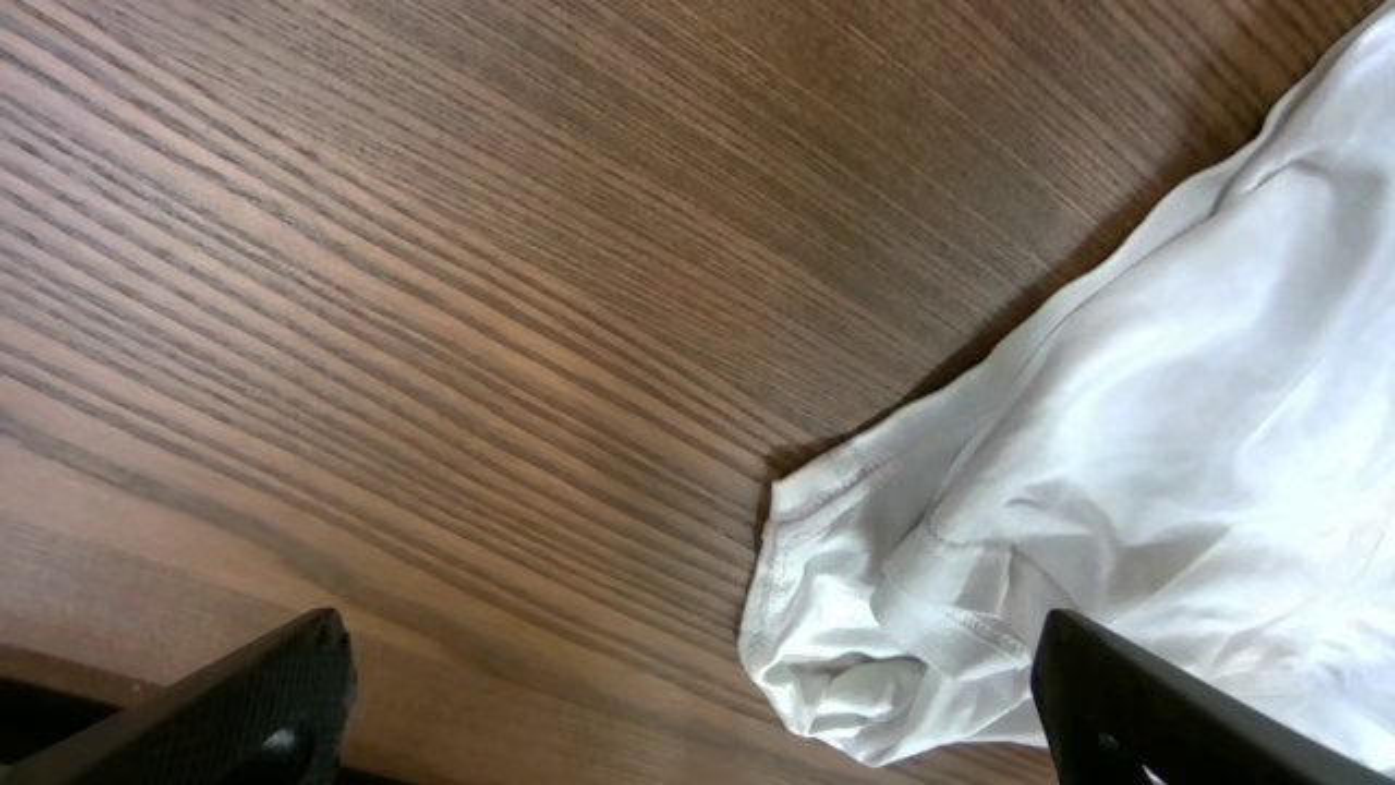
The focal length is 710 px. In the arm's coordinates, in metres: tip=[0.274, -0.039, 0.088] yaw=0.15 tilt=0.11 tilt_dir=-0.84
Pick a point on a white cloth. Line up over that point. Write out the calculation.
White cloth: at (1136, 478)
Where the gripper would land: (672, 319)
Error right in the image ~ 0.143 m
Error up in the image ~ -0.056 m
Image right, in the arm's axes = (cos(yaw), sin(yaw)) = (cos(0.15), sin(0.15)) = (0.989, 0.149)
Image up, in the arm's axes = (-sin(yaw), cos(yaw)) = (-0.149, 0.989)
Move = error right * image right + error up * image up = 0.143 * (0.989, 0.149) + (-0.056) * (-0.149, 0.989) = (0.150, -0.034) m
Target = tip + move = (0.274, -0.039) + (0.150, -0.034) = (0.424, -0.073) m
Length of the move = sqrt(0.150**2 + (-0.034)**2) = 0.154 m
Already lined up (within 0.02 m)? 0.154 >= 0.02, so no
